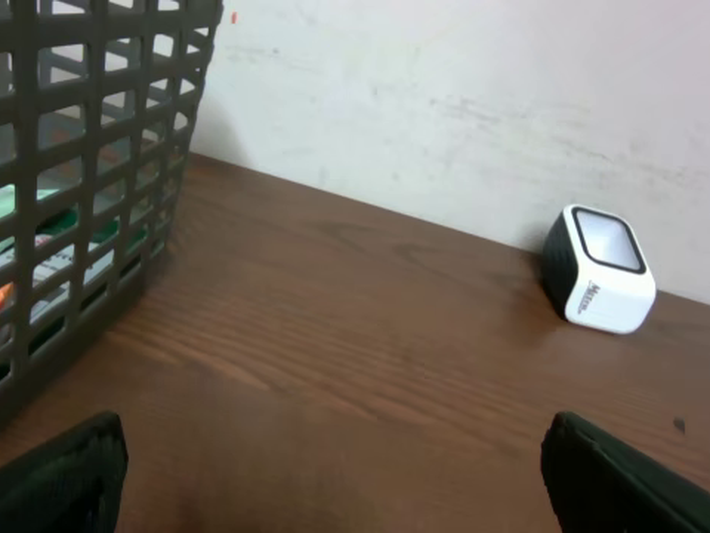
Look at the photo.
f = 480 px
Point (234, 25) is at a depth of 22 inches.
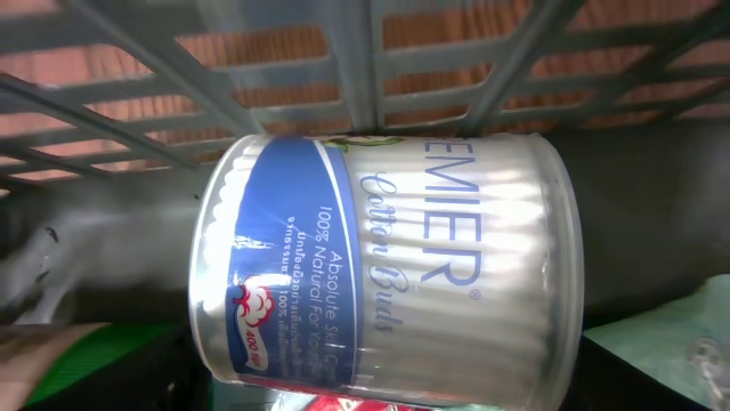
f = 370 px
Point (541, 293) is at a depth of 3 inches.
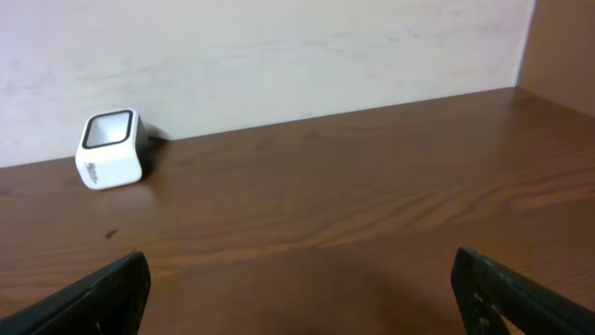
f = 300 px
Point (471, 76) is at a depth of 24 inches.
